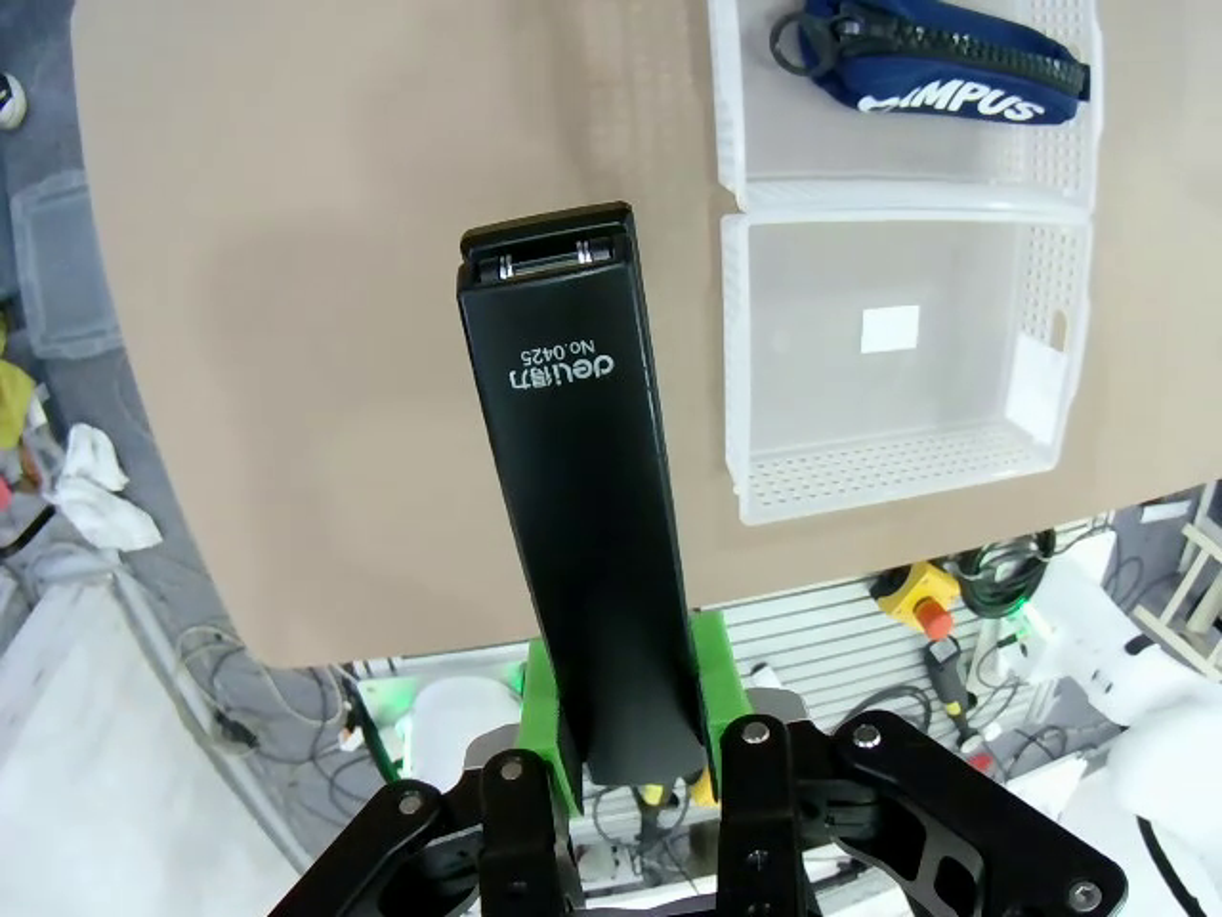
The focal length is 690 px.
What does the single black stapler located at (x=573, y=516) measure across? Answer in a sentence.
The width across the single black stapler located at (x=573, y=516) works out to 2.7 centimeters.
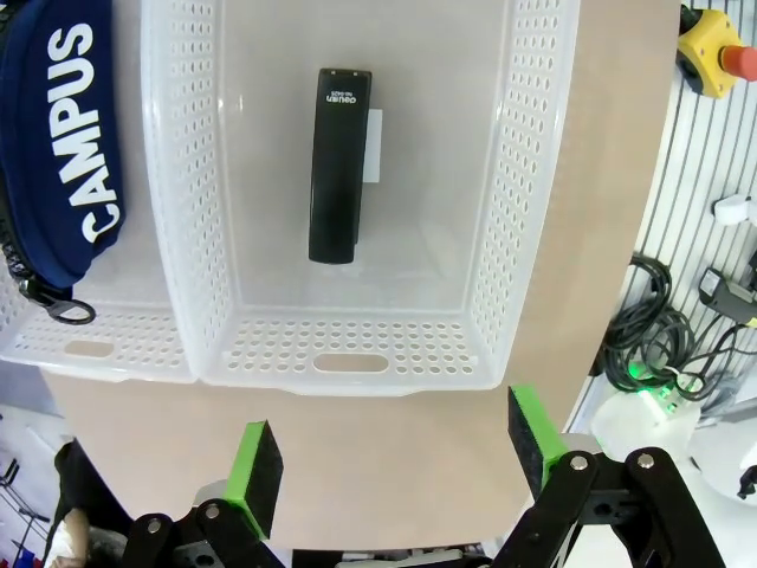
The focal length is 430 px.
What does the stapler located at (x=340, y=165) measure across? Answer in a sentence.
The width across the stapler located at (x=340, y=165) works out to 2.8 centimeters.
